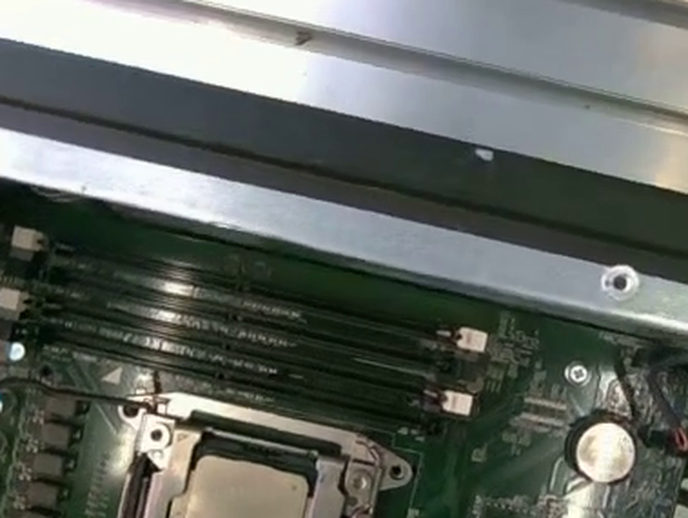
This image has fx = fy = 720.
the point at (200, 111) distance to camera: 10.1 cm.
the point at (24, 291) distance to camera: 24.0 cm.
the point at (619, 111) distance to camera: 27.8 cm.
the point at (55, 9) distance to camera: 29.3 cm.
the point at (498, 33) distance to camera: 28.3 cm.
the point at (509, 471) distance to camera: 24.3 cm.
